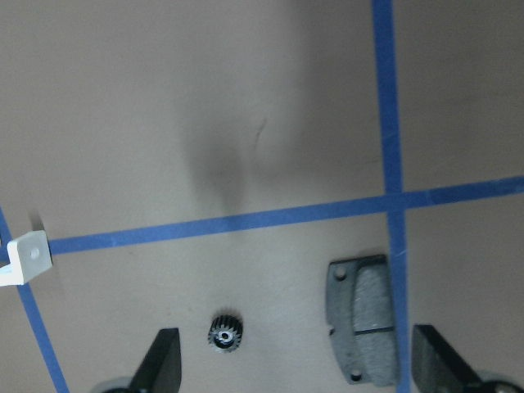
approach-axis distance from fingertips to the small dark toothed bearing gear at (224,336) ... 3.1 inches.
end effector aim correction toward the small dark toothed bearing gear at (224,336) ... Left by 1.5 inches, down by 1.6 inches.
